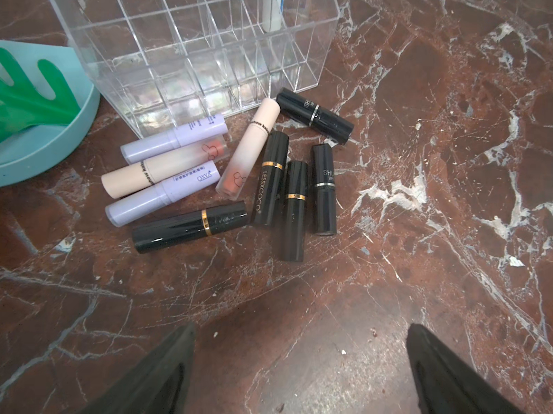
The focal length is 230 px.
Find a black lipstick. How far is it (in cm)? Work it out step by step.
Location: (163, 233)
Endpoints: (186, 214), (193, 240)
Size in pixels = √((193 − 186)² + (240 − 214)²) = 27 px
Physical size ≈ 1.9 cm
Distance from the camera = focal length × physical size / size in pixels = 230 × 1.9 / 27 = 16.2 cm
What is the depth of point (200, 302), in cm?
17.3
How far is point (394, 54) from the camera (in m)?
0.278
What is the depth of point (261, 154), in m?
0.214
